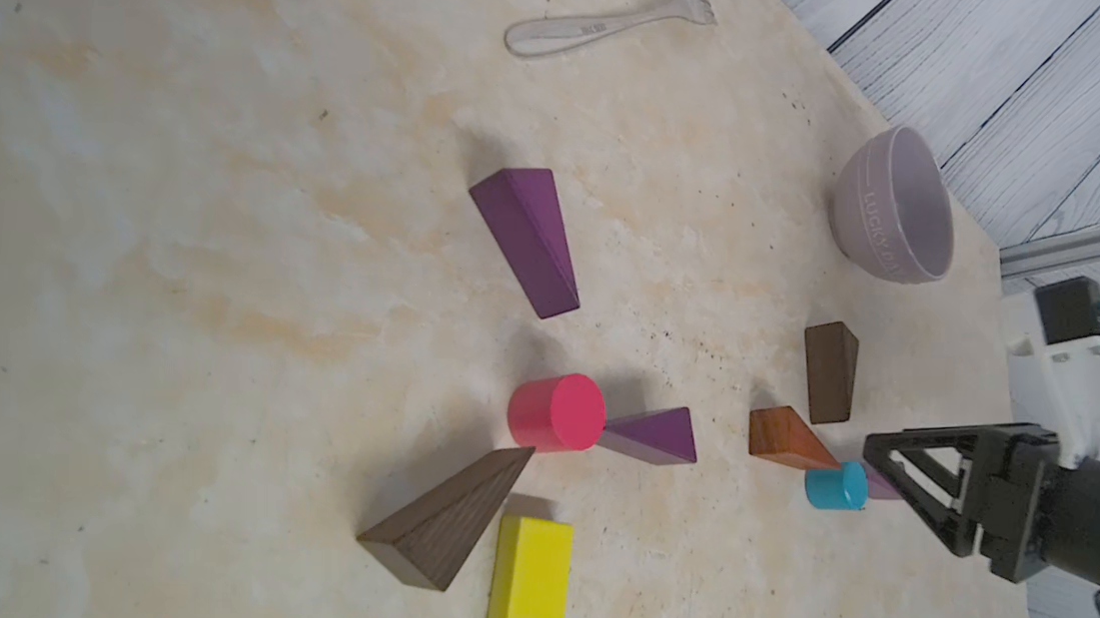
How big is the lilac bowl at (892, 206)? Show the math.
Physical size ≈ 10.4 cm
Edge pixels: (885, 131), (894, 281)
Size in pixels = sqrt((894 - 885)^2 + (281 - 131)^2) = 150 px
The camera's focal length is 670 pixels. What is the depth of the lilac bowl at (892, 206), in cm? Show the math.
Depth = focal length * physical size / size in pixels = 670 * 10.4 / 150 = 46.5 cm
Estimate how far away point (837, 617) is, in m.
0.44
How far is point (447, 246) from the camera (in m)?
0.28
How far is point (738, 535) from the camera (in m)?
0.38
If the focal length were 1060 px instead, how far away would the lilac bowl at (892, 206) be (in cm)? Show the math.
Depth = focal length * physical size / size in pixels = 1060 * 10.4 / 150 = 73.5 cm
